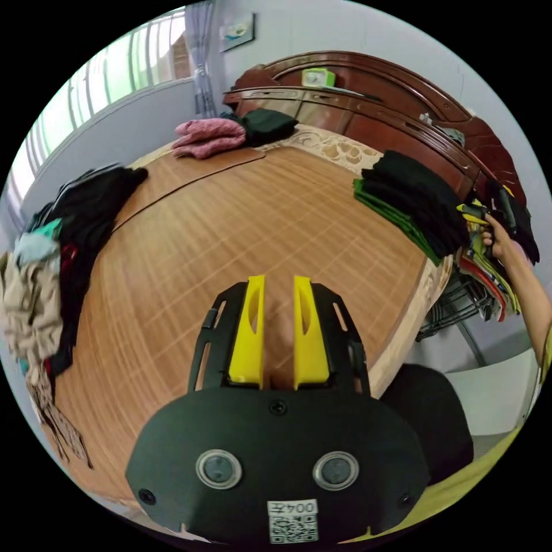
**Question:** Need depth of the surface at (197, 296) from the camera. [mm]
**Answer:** Around 287 millimetres.

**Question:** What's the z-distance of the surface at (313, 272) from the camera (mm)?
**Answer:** Depth: 315 millimetres.

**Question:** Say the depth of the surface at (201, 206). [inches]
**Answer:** Close to 16.2 inches.

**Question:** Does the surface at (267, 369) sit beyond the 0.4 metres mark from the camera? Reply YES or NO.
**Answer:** NO

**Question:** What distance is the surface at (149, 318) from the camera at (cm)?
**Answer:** Depth: 26.0 centimetres.

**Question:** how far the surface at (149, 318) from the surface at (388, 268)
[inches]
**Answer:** My estimate is 20.8 inches.

